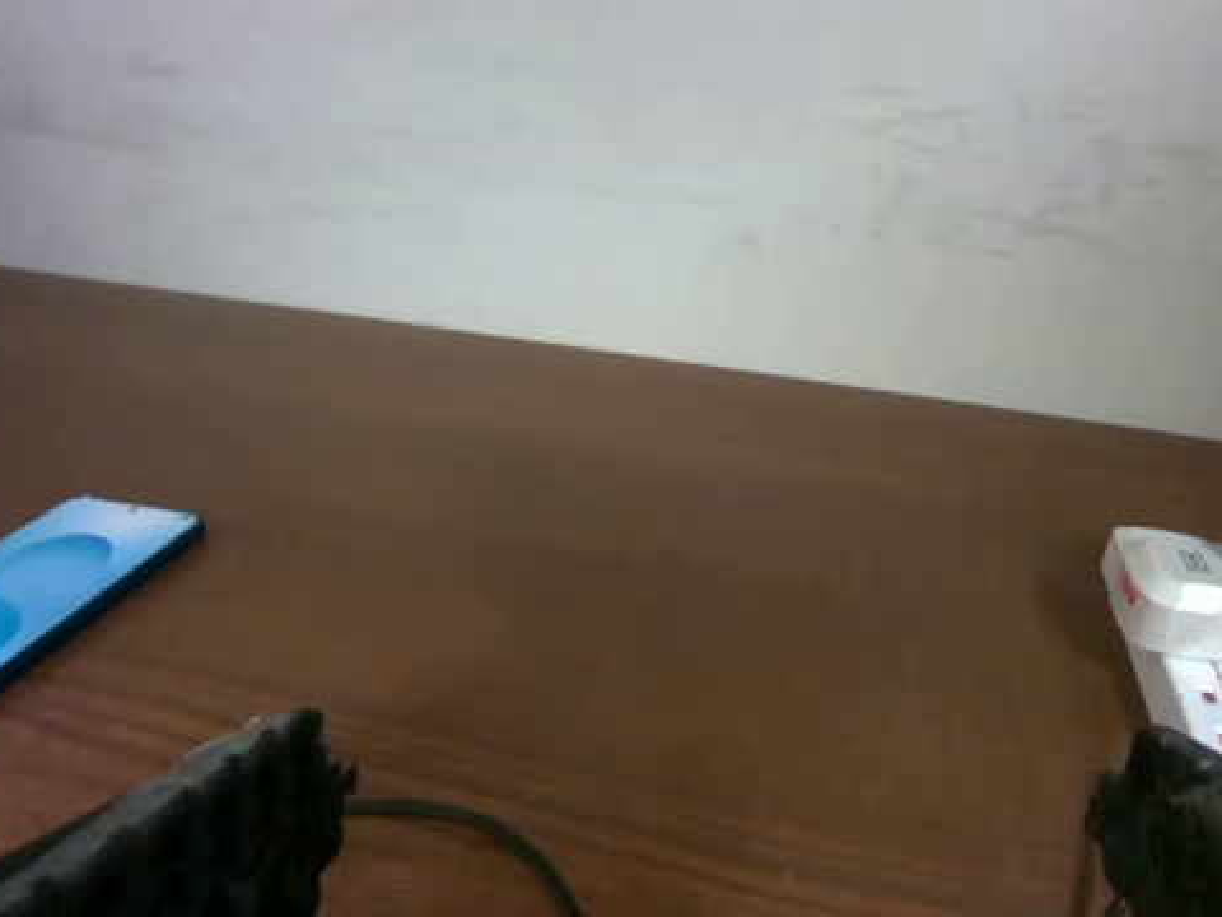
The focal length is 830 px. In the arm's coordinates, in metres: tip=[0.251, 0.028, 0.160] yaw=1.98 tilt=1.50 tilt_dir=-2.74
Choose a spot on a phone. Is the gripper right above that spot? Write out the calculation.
Phone: at (11, 602)
Going straight down, the gripper lands: below the image
Gap right in the image ≈ -0.290 m
Gap up in the image ≈ 0.202 m
Image right, in the arm's axes = (cos(yaw), sin(yaw)) = (cos(1.98), sin(1.98)) = (-0.398, 0.917)
Image up, in the arm's axes = (-sin(yaw), cos(yaw)) = (-0.917, -0.398)
Move = gap right · image right + gap up · image up = -0.290 · (-0.398, 0.917) + 0.202 · (-0.917, -0.398) = (-0.070, -0.346) m
New position = tip + move = (0.251, 0.028) + (-0.070, -0.346) = (0.181, -0.318) m
Length of the move = √((-0.070)² + (-0.346)²) = 0.353 m
Lined up (within 0.02 m)? 0.353 ≥ 0.02, so no
